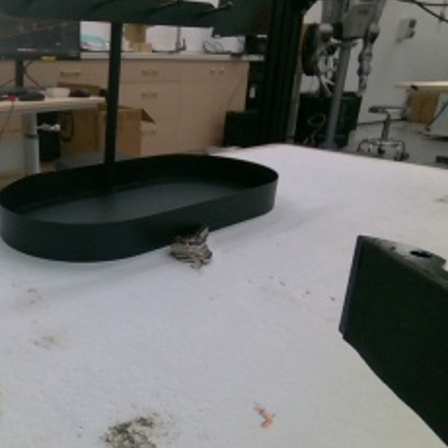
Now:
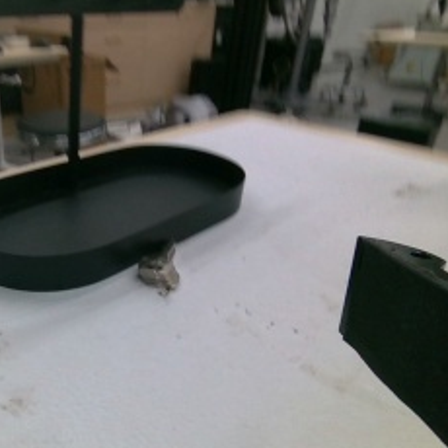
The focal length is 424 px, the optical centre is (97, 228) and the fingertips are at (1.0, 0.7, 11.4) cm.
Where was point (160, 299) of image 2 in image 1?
[192, 271]
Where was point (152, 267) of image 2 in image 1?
[185, 243]
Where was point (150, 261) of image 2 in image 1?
[183, 239]
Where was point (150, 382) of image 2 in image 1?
[182, 331]
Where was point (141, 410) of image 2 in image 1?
[172, 350]
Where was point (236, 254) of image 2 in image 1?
[270, 240]
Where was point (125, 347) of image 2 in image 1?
[157, 304]
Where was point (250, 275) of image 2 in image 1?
[284, 256]
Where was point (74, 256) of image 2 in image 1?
[109, 226]
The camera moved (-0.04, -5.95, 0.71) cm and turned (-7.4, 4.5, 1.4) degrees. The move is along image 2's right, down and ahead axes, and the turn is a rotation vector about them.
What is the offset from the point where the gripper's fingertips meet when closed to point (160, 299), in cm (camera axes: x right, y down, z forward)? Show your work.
Match in image 1: (192, 271)
Lens distortion: small
Without the rotation = (192, 271) rotated by (7.4, -4.5, -1.4) degrees = (158, 214)
Shift in y = 214 − 299 = -85 px
Pixels from centre = 214 − 228 = -14 px
Depth = (focal length × move down − pixels from centre × move ahead) ÷ shift = (424 × (-5.95) − (-14) × 0.71) ÷ (-85) = (-2522.8 − (-9.94)) ÷ (-85) = -2512.86 ÷ (-85) = 29.6 cm
Right of the camera = (x − centre x) × depth ÷ focal length = (160 − 97) × 29.6 ÷ 424 = 4.4 cm
Down from the camera = (y − centre y) × depth ÷ focal length = (299 − 228) × 29.6 ÷ 424 = 5.0 cm
Offset = (right, down, depth) − fingertips = (4.4, 5.0, 29.6) − (1.0, 0.7, 11.4) = (3.4, 4.3, 18.2) cm
Is that point where the fingertips would close? no
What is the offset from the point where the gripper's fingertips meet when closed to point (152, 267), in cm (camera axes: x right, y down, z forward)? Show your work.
Match in image 1: (185, 243)
Lens distortion: small
Without the rotation = (185, 243) rotated by (7.4, -4.5, -1.4) degrees = (151, 187)
Shift in y = 187 − 267 = -80 px
Pixels from centre = 187 − 228 = -41 px
Depth = (focal length × move down − pixels from centre × move ahead) ÷ shift = (424 × (-5.95) − (-41) × 0.71) ÷ (-80) = (-2522.8 − (-29.11)) ÷ (-80) = -2493.69 ÷ (-80) = 31.2 cm
Right of the camera = (x − centre x) × depth ÷ focal length = (152 − 97) × 31.2 ÷ 424 = 4.0 cm
Down from the camera = (y − centre y) × depth ÷ focal length = (267 − 228) × 31.2 ÷ 424 = 2.9 cm
Offset = (right, down, depth) − fingertips = (4.0, 2.9, 31.2) − (1.0, 0.7, 11.4) = (3.0, 2.2, 19.8) cm
Is that point where the fingertips would close? no
